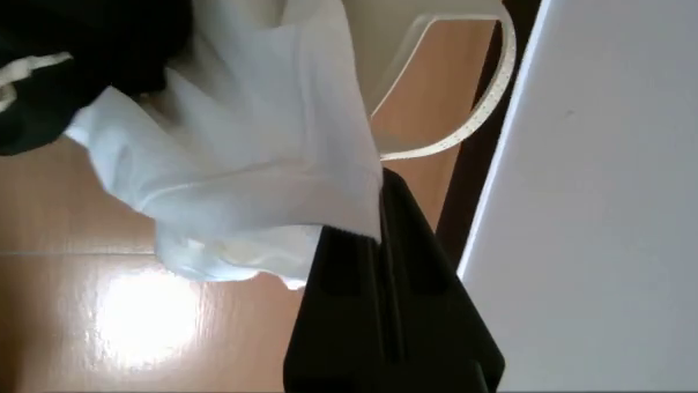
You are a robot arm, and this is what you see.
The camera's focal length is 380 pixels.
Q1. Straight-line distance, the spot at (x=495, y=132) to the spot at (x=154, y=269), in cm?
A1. Approximately 65.5 centimeters.

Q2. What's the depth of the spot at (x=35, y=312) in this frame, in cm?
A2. Estimated at 55.6 centimeters.

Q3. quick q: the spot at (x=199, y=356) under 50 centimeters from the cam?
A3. no

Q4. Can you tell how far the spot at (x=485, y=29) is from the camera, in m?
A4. Approximately 0.702 meters.

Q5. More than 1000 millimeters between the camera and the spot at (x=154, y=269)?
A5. no

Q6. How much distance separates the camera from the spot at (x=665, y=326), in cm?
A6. I'd say 47.2 centimeters.

